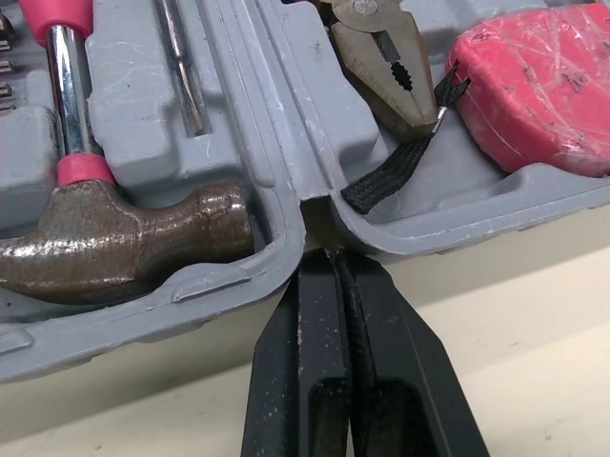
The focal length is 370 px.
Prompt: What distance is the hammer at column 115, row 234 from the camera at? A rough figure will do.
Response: 78 millimeters

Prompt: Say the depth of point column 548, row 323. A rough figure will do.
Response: 103 millimeters

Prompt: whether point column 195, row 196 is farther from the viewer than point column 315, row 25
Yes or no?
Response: no

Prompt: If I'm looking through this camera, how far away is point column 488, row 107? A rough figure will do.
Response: 103 millimeters

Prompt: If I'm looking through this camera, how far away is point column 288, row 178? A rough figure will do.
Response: 85 millimeters

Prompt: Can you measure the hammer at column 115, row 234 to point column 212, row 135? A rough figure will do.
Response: 36 millimeters

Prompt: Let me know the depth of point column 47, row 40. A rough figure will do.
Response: 100 millimeters

